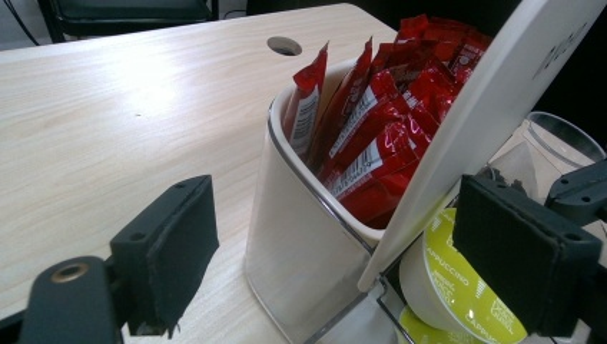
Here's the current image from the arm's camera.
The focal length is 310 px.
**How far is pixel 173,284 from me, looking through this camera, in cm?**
It's roughly 7.1 centimetres from the lens.

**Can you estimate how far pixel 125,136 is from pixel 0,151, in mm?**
It comes to 81 millimetres.

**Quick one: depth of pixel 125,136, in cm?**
Looks like 26.3 centimetres.

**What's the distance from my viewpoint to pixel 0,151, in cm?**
It's 22.7 centimetres away.

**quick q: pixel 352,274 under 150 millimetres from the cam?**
Yes.

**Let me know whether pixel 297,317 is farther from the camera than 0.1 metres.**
Yes.

